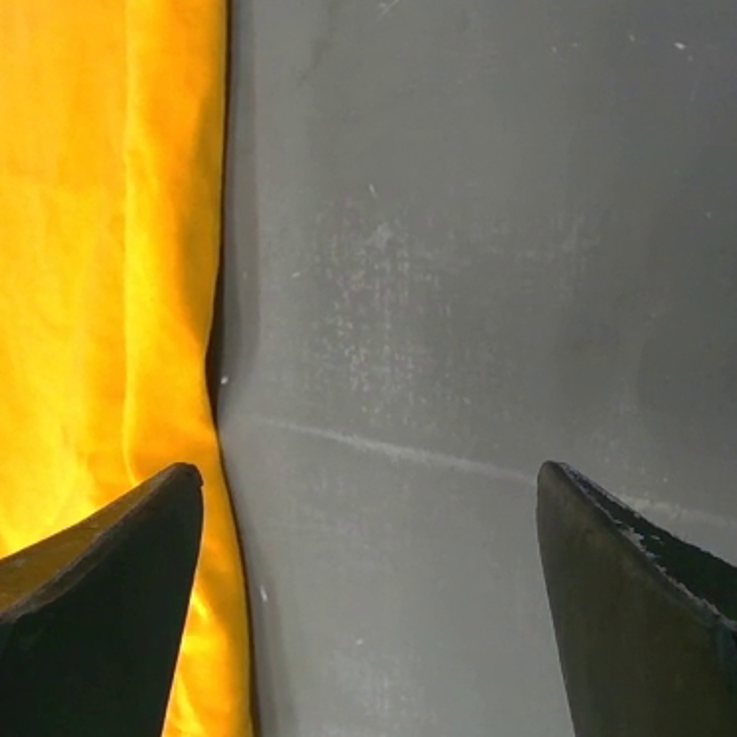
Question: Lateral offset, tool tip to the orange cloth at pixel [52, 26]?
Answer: 10.0 centimeters left, approximately.

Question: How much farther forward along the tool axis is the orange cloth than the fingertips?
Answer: Approx. 15.6 centimeters.

